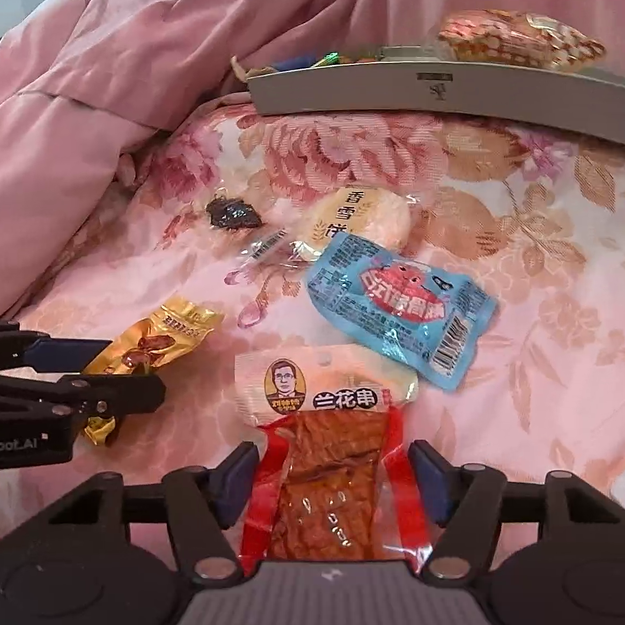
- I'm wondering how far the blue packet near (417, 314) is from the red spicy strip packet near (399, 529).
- 10.0 cm
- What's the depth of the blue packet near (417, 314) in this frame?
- 18.1 cm
